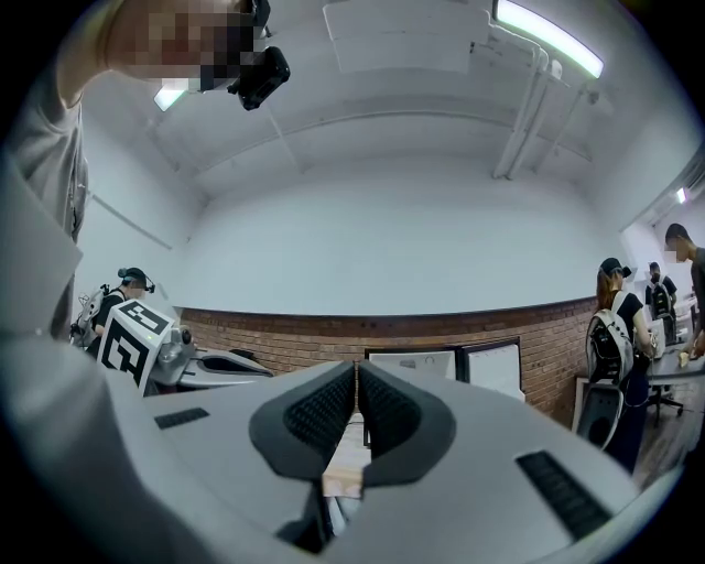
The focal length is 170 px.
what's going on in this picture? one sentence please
a fisheye view past a gripper's dark jaws shows a room with a white wall above a brick lower section, with several people around, some wearing caps and backpacks.
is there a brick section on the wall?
yes, along the lower part
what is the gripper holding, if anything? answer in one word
nothing
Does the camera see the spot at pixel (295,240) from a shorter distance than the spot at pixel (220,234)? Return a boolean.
True
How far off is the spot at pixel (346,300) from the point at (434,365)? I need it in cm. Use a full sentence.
The estimated distance from the spot at pixel (346,300) to the point at (434,365) is 65.8 centimeters.
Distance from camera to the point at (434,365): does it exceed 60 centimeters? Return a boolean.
True
